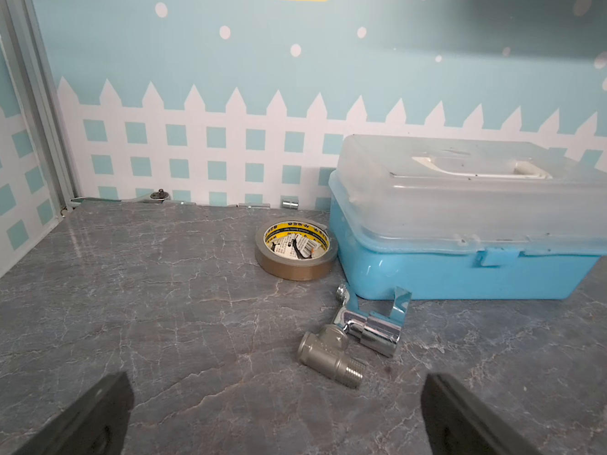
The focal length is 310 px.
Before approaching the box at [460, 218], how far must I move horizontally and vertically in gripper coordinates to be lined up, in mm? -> Go 169 millimeters to the right and 35 millimeters down.
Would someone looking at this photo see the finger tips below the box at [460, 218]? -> Yes.
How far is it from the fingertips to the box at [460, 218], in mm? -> I'd put it at 252 millimeters.
